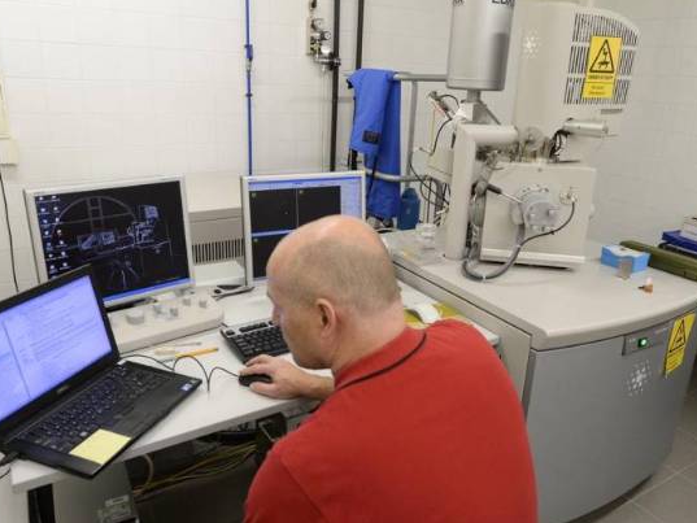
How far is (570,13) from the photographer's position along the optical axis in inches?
72.2

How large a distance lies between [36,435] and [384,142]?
2.24 metres

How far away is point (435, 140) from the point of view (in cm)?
222

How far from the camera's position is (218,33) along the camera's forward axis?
300cm

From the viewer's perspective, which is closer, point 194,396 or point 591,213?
point 194,396

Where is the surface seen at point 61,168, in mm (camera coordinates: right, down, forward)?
(-1402, -458, 2827)

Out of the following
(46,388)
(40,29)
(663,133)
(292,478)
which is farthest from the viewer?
(663,133)

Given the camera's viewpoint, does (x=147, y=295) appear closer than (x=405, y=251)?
Yes

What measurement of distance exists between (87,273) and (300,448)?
0.89m

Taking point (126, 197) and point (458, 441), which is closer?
point (458, 441)

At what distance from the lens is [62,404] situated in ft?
4.49

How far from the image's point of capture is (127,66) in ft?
9.33

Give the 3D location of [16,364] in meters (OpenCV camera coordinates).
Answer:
(-0.73, 0.23, 1.28)

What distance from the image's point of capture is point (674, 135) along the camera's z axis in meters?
3.26

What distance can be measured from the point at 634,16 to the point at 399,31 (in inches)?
55.6

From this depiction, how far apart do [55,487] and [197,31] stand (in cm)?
228

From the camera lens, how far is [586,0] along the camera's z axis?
11.8 ft

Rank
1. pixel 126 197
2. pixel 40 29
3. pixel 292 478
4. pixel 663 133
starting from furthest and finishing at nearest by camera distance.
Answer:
1. pixel 663 133
2. pixel 40 29
3. pixel 126 197
4. pixel 292 478

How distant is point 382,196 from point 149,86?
1.32 meters

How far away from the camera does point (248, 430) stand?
243 cm

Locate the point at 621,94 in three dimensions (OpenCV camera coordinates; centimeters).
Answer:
(99, -61, 205)

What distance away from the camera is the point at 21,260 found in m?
2.86

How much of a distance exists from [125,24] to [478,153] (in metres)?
1.88
